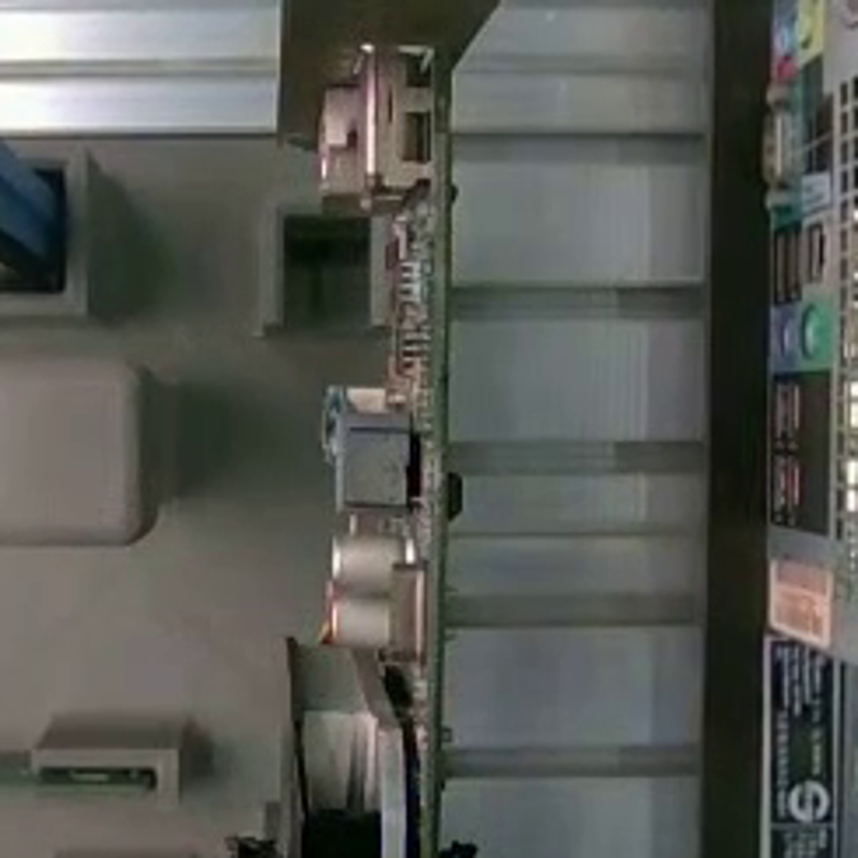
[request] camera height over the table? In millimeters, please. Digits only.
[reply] 356
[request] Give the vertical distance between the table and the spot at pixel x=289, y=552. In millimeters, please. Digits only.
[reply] 0
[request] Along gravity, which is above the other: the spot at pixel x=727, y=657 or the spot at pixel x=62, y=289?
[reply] spot at pixel x=62, y=289
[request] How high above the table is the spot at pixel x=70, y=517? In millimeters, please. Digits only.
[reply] 146
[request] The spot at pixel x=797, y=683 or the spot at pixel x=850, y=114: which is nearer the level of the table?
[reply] spot at pixel x=797, y=683
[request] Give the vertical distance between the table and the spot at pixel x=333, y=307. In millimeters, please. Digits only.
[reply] 21
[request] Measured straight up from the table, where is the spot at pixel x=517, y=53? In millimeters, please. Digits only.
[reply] 0
